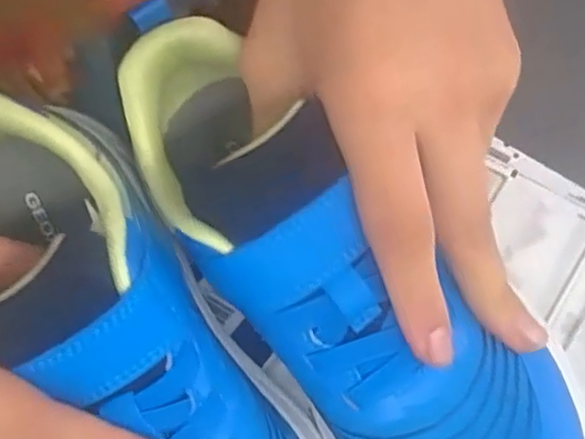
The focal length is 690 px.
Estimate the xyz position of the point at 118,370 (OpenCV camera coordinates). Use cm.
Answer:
(-4.8, 4.2, 19.2)

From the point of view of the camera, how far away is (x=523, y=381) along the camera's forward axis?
0.22 meters

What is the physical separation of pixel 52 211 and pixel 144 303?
8.8 centimetres

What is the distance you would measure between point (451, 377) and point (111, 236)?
110 mm

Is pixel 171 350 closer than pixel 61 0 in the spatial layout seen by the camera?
Yes

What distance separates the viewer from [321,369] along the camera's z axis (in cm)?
20.9

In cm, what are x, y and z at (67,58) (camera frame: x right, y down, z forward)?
(-7.8, -5.5, 25.6)

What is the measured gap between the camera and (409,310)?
0.20 m

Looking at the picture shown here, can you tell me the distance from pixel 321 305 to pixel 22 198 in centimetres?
12.9

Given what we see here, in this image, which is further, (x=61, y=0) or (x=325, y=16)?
(x=61, y=0)

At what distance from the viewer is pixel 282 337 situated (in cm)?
21.6

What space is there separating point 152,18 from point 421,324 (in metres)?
0.13

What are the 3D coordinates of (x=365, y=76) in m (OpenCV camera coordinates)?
(0.020, -0.037, 0.185)

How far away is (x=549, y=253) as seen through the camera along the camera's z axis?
10.84 inches

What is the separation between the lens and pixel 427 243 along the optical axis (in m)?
0.20

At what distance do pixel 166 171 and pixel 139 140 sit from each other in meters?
0.01

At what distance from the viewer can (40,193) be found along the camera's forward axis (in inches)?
10.50

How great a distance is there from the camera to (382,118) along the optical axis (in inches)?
7.28

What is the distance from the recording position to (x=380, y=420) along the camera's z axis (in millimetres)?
208

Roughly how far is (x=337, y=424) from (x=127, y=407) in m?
0.07
